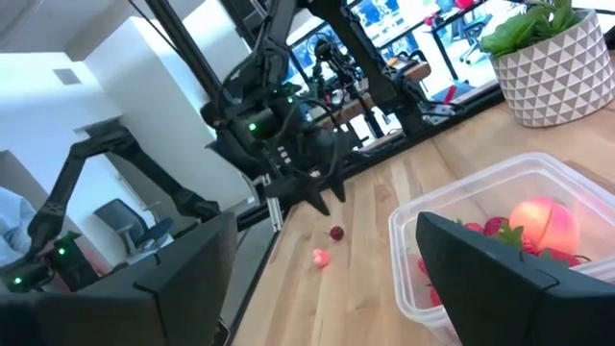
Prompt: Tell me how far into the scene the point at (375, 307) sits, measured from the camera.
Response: Somewhere near 0.357 m.

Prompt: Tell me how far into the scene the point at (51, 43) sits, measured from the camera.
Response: Somewhere near 3.644 m.

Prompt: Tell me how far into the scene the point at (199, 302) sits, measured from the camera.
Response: Somewhere near 0.074 m.

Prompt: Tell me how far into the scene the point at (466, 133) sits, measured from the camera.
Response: Somewhere near 0.611 m.

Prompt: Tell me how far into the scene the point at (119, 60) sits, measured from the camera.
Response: Somewhere near 3.738 m.

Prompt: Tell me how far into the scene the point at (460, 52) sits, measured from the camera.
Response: Somewhere near 3.449 m.

